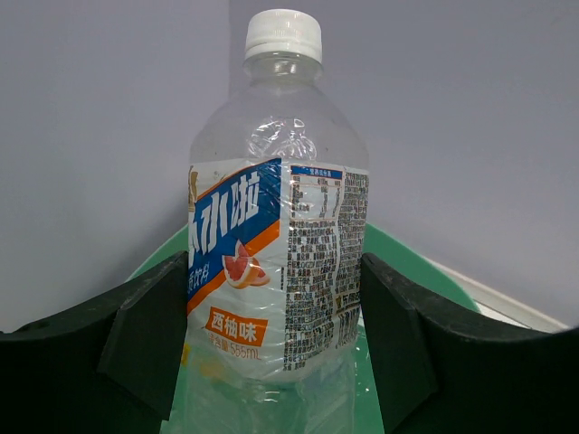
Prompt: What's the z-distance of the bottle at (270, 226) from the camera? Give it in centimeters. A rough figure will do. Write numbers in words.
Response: twelve centimetres

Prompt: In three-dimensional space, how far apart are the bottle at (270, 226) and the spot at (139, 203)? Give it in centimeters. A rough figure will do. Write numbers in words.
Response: thirty-nine centimetres

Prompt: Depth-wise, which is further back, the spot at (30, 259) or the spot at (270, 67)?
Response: the spot at (30, 259)

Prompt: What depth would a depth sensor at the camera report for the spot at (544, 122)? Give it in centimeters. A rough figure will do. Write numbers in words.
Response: thirty-seven centimetres

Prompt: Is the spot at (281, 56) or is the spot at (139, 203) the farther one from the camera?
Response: the spot at (139, 203)

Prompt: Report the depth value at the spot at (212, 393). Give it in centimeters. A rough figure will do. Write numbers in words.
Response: fourteen centimetres

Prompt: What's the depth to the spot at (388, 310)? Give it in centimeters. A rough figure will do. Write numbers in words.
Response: eleven centimetres

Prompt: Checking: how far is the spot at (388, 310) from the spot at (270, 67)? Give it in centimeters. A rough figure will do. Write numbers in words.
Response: ten centimetres

